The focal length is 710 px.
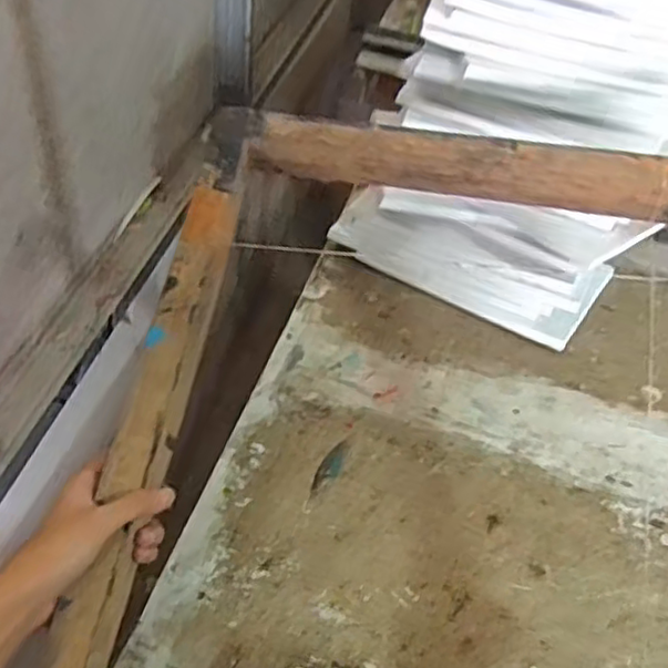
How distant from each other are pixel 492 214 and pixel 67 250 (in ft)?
1.92

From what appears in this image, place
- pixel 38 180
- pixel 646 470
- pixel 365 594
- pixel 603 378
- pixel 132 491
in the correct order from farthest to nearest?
pixel 38 180, pixel 603 378, pixel 646 470, pixel 365 594, pixel 132 491

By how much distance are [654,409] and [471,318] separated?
0.728 ft

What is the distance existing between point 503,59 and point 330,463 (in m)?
0.42

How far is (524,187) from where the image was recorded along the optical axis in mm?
561

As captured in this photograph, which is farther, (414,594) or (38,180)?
(38,180)

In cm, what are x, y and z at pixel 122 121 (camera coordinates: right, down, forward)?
(-32.7, -31.2, 111.7)

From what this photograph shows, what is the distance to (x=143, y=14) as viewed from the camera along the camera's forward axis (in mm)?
1125

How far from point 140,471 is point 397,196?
19.83 inches

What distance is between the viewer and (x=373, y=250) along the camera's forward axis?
2.840ft

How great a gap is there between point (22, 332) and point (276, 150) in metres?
0.53

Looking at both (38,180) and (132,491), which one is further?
(38,180)

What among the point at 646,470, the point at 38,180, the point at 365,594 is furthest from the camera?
the point at 38,180

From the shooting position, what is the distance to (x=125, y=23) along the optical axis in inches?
42.42

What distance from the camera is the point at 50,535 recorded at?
39.8 centimetres

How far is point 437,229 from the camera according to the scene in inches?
33.50

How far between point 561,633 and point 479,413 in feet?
0.79

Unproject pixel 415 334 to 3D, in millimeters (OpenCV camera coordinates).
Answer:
(90, 8, 819)

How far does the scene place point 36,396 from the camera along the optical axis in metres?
0.90

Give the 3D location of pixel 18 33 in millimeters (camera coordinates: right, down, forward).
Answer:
(-359, -329, 833)

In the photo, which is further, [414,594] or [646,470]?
[646,470]

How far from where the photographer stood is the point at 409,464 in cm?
67.0

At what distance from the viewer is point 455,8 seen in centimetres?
70.7
